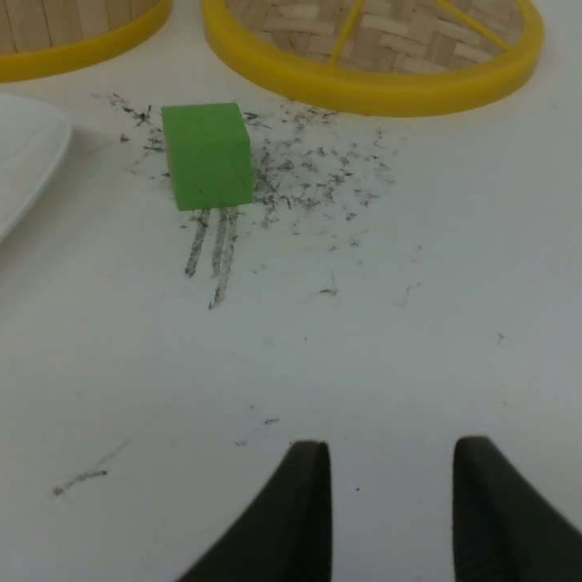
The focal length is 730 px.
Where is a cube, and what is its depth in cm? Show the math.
Location: (204, 128)
Opposite edges: (203, 105), (213, 207)
Size in the image = √((213 − 203)² + (207 − 105)²) = 102 px
True size ≈ 4.7 cm
Depth = focal length × true size ÷ size in the image = 730 × 4.7 ÷ 102 = 33.6 cm
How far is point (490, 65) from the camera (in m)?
0.424
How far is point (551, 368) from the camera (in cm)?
28.5
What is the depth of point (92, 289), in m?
0.296
